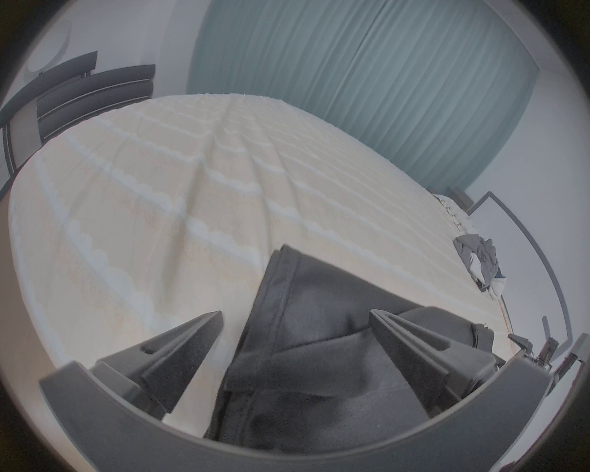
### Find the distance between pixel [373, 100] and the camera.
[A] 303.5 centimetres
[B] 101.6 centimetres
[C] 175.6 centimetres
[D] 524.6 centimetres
[B]

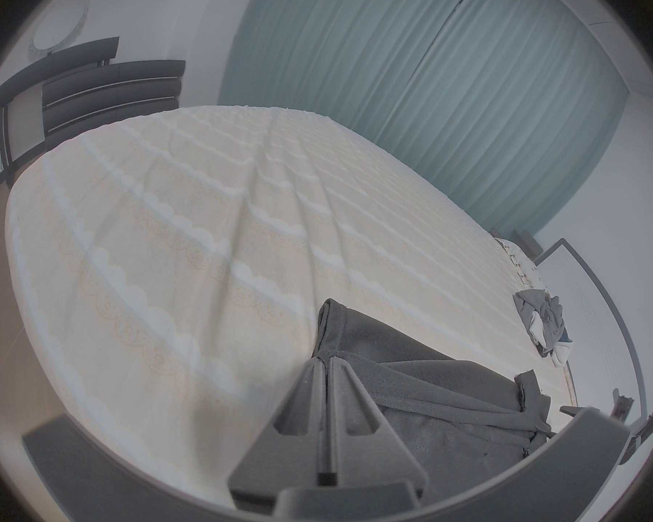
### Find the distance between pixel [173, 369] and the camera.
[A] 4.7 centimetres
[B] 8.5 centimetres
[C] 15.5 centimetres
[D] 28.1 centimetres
[B]

